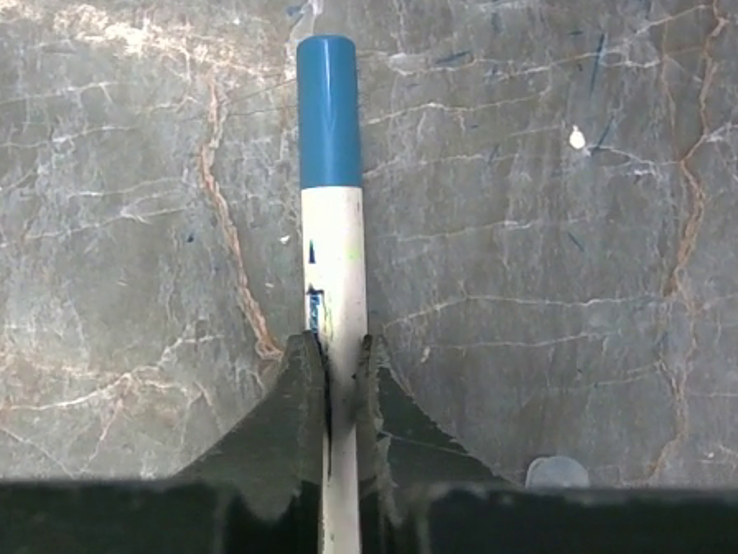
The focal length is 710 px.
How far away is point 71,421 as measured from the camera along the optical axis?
0.491 feet

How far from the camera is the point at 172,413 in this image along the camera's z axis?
0.499 feet

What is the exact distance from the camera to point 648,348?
0.17 meters

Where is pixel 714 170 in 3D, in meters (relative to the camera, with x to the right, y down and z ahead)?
(0.079, -0.024, 0.165)

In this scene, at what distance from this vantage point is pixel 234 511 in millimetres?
38

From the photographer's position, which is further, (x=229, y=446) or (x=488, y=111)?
(x=488, y=111)

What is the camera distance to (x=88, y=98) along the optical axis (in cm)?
14.6

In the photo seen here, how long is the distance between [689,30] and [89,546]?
169 mm

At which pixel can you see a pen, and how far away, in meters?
[333,258], 0.145 meters

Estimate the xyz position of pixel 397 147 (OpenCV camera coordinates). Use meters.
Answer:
(0.006, -0.028, 0.155)

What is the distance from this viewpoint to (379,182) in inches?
6.09

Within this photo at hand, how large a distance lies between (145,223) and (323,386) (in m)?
0.06

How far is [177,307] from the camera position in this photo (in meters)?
0.15

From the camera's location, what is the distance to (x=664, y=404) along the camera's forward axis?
6.56 inches

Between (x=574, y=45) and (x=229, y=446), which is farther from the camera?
(x=574, y=45)

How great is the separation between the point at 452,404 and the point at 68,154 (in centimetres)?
9.8

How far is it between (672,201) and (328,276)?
0.268 ft
